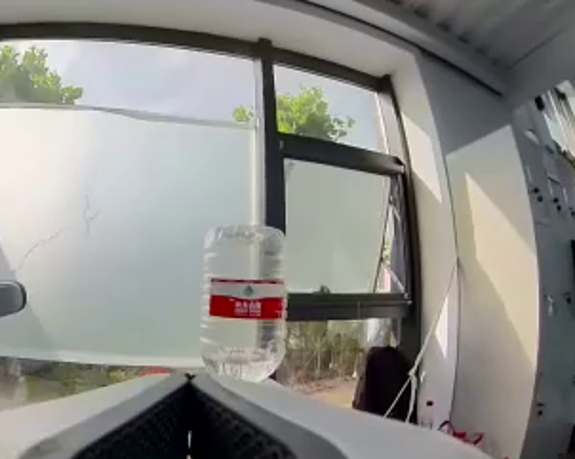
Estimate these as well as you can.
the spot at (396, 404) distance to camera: 129 centimetres
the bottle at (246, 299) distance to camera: 71 centimetres
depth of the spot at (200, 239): 127 centimetres
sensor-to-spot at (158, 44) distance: 136 centimetres
